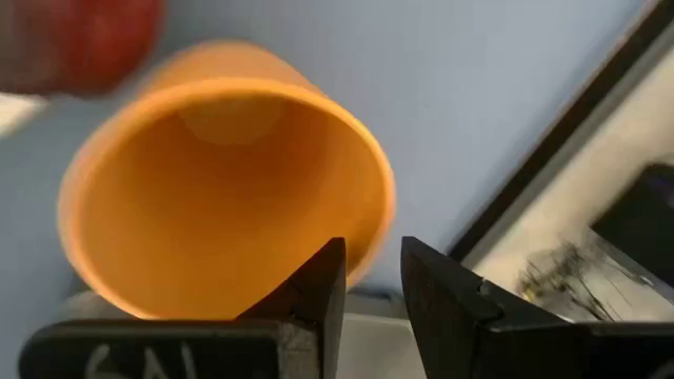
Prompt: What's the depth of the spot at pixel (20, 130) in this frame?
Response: 14.7 centimeters

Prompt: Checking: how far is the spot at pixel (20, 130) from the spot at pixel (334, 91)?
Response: 14.2 centimeters

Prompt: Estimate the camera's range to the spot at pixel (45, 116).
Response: 14.7 centimeters

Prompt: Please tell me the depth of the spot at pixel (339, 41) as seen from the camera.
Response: 16.5 centimeters

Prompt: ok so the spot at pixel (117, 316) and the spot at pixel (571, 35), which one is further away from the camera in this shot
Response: the spot at pixel (571, 35)

